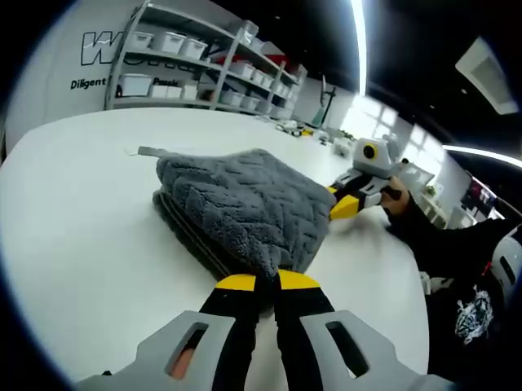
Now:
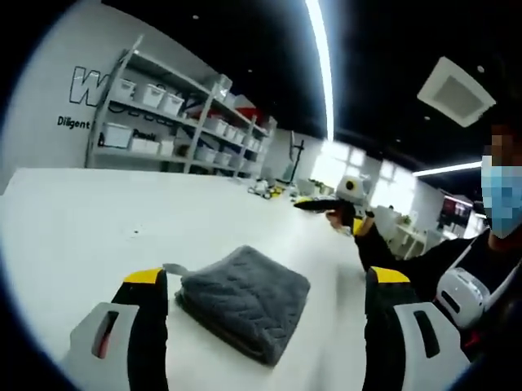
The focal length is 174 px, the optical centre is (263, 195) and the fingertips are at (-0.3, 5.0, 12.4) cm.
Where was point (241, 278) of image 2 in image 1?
[244, 173]
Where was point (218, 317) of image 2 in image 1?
[195, 217]
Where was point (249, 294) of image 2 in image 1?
[250, 191]
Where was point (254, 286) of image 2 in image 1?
[261, 184]
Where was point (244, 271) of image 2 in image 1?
[251, 169]
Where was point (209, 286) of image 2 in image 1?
[190, 170]
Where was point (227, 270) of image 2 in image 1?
[228, 162]
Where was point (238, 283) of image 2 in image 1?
[238, 177]
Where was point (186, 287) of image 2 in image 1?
[161, 175]
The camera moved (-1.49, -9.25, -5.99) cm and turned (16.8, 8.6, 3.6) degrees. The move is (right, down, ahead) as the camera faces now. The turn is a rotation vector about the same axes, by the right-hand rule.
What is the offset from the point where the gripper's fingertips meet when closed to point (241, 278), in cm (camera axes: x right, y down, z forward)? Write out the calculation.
Same point in image 1: (244, 173)
Lens distortion: too large to triangulate
Estimated depth ≈ 23.8 cm
Right of the camera ≈ -3.4 cm
Down from the camera ≈ 12.4 cm
From the fingertips = (right, down, depth) - fingertips = (-3.4, 12.4, 23.8) - (-0.3, 5.0, 12.4) = (-3.1, 7.4, 11.4) cm
Between the fingers? no
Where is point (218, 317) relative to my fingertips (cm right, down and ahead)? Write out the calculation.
Same point in image 1: (195, 217)
Lens distortion: too large to triangulate
Estimated depth ≈ 16.5 cm
Right of the camera ≈ -5.4 cm
Down from the camera ≈ 14.6 cm
From the fingertips = (right, down, depth) - fingertips = (-5.4, 14.6, 16.5) - (-0.3, 5.0, 12.4) = (-5.1, 9.6, 4.1) cm
Between the fingers? no
